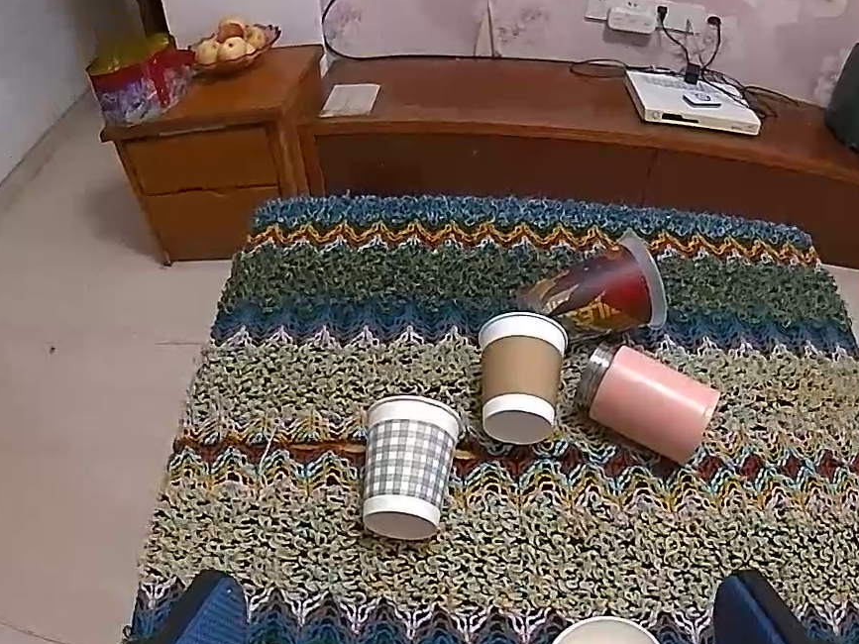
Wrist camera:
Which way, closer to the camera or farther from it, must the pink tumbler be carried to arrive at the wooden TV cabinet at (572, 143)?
farther
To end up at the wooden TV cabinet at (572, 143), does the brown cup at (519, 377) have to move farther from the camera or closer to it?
farther
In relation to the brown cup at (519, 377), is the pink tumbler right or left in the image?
right
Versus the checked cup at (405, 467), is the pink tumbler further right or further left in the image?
right
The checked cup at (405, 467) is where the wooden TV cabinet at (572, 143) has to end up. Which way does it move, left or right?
left
